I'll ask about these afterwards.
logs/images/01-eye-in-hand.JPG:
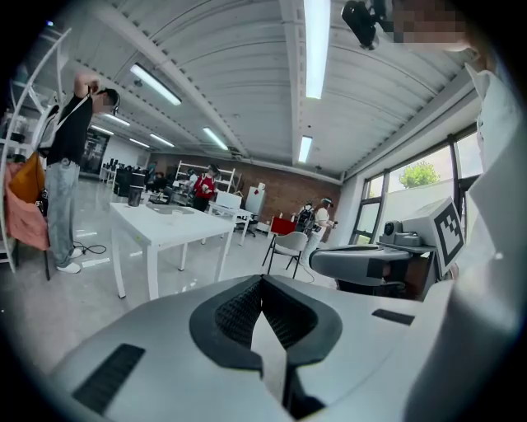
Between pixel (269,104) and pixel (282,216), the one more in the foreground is pixel (269,104).
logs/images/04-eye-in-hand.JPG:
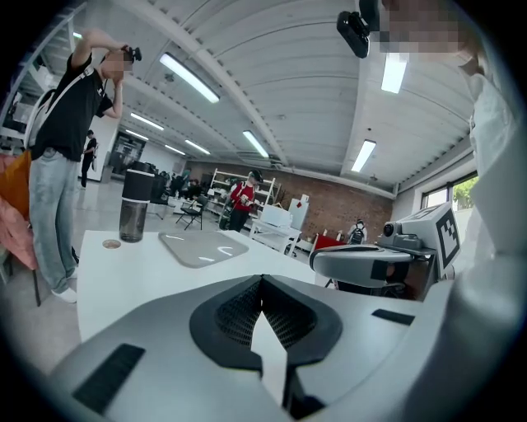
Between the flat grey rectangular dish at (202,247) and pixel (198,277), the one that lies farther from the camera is the flat grey rectangular dish at (202,247).
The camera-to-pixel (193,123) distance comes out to 3.00 m.
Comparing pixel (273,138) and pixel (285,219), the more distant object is pixel (273,138).
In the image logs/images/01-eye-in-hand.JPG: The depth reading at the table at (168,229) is 0.54 m.
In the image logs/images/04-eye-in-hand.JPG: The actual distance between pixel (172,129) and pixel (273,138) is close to 4.17 m.
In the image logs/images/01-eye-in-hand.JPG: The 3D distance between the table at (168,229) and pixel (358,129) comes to 3.14 m.
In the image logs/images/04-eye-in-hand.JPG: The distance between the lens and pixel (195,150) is 5.09 m.
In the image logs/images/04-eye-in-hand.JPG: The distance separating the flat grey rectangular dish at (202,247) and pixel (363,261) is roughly 0.52 m.
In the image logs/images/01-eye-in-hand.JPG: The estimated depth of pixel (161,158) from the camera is 5.73 m.
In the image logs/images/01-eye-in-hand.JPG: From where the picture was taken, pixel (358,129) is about 1.79 m away.
